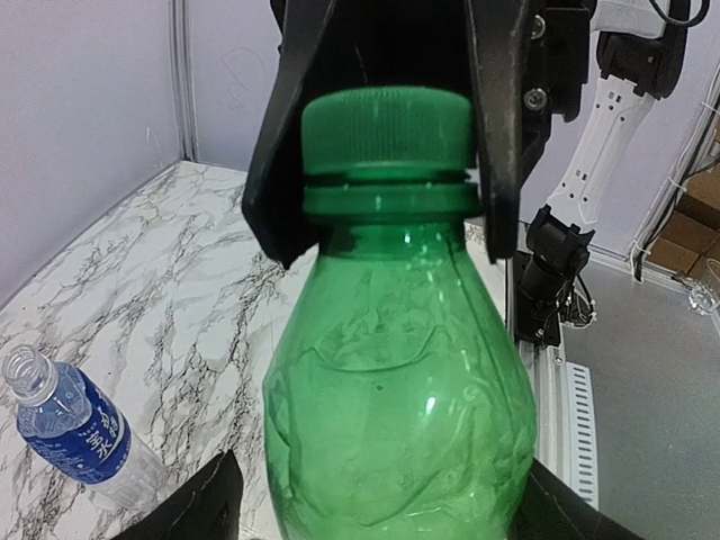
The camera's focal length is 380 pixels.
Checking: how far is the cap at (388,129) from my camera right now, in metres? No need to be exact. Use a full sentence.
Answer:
Along the camera's viewing axis, the cap at (388,129) is 0.05 m out.
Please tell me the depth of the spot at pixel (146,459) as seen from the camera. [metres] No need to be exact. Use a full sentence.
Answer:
Along the camera's viewing axis, the spot at pixel (146,459) is 0.26 m out.
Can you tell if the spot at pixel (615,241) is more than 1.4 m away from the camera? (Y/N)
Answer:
N.
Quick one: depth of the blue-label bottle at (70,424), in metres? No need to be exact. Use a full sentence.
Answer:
The picture puts the blue-label bottle at (70,424) at a depth of 0.16 m.
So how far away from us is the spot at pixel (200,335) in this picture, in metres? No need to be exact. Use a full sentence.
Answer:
From the lens, the spot at pixel (200,335) is about 0.43 m away.
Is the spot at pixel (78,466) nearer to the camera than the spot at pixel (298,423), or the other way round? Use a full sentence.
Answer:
Of the spot at pixel (298,423) and the spot at pixel (78,466), the camera is closer to the spot at pixel (298,423).
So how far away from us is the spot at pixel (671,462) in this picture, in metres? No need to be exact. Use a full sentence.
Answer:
From the viewpoint of this photo, the spot at pixel (671,462) is 0.34 m away.
